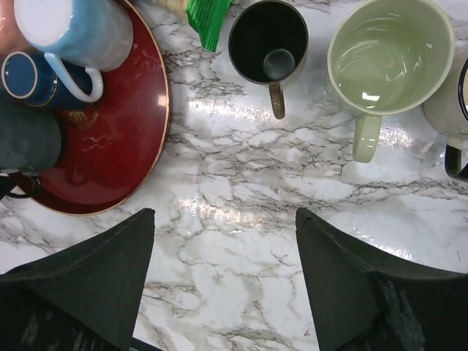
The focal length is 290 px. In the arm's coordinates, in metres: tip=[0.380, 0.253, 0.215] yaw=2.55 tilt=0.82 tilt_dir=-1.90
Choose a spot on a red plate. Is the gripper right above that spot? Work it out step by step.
Red plate: pixel (111, 153)
Going straight down, the gripper lands at: (275, 178)
Offset right in the image ≈ -0.221 m
Offset up in the image ≈ 0.032 m
Image right, in the arm's axes = (cos(yaw), sin(yaw)) = (cos(2.55), sin(2.55)) = (-0.830, 0.558)
Image up, in the arm's axes = (-sin(yaw), cos(yaw)) = (-0.558, -0.830)
Move = offset right × image right + offset up × image up = -0.221 × (-0.830, 0.558) + 0.032 × (-0.558, -0.830) = (0.166, -0.150) m
Goal = tip + move = (0.380, 0.253) + (0.166, -0.150) = (0.546, 0.103) m
Distance to move = √(0.166² + (-0.150)²) = 0.224 m
Lined up (within 0.02 m)? 0.224 ≥ 0.02, so no
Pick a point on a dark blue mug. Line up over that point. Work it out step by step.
Dark blue mug: pixel (30, 80)
Going straight down, the gripper lands at: (275, 178)
Offset right in the image ≈ -0.253 m
Offset up in the image ≈ 0.113 m
Image right, in the arm's axes = (cos(yaw), sin(yaw)) = (cos(2.55), sin(2.55)) = (-0.830, 0.558)
Image up, in the arm's axes = (-sin(yaw), cos(yaw)) = (-0.558, -0.830)
Move = offset right × image right + offset up × image up = -0.253 × (-0.830, 0.558) + 0.113 × (-0.558, -0.830) = (0.147, -0.235) m
Goal = tip + move = (0.380, 0.253) + (0.147, -0.235) = (0.527, 0.018) m
Distance to move = √(0.147² + (-0.235)²) = 0.277 m
Lined up before moving (within 0.02 m)? 0.277 ≥ 0.02, so no
